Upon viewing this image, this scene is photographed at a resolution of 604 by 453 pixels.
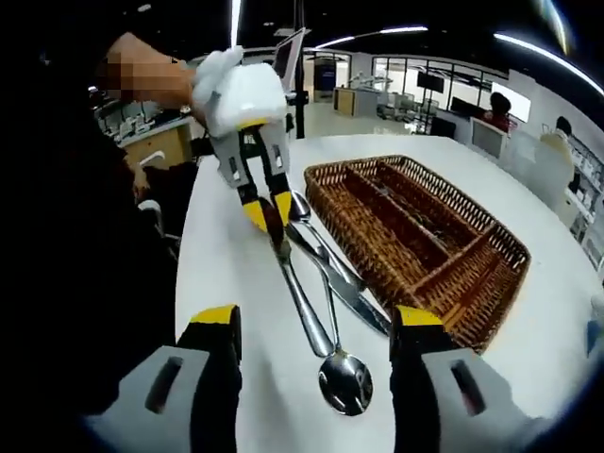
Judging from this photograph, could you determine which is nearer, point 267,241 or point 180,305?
point 180,305

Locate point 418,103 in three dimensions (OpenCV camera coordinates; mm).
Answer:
(2917, -3222, 4179)

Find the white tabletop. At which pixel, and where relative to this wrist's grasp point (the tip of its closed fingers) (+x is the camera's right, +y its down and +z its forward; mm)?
(236, 283), offset (-100, 18, 86)

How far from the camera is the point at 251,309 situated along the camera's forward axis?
0.610ft

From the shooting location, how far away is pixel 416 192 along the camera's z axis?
31.5 centimetres

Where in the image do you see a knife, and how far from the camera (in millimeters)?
(344, 288), 213 millimeters

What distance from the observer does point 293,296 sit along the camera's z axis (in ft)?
0.663

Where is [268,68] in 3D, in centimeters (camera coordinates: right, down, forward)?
(-3.7, -13.2, 13.2)

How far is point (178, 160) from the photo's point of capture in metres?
1.613

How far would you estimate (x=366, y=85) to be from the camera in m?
4.554

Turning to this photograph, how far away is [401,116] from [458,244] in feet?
19.055

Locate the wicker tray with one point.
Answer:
[429,231]

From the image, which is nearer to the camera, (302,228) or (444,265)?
(444,265)

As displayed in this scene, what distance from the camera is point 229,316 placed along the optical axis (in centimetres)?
8.3

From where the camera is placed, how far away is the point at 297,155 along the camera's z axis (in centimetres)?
51.2

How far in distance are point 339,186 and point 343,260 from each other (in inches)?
6.79

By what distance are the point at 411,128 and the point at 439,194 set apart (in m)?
5.101

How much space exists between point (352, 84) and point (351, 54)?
4.562 ft

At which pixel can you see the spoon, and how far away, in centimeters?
(321, 335), 16.8 centimeters

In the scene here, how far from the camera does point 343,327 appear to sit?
17.6cm

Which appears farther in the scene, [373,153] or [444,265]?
[373,153]
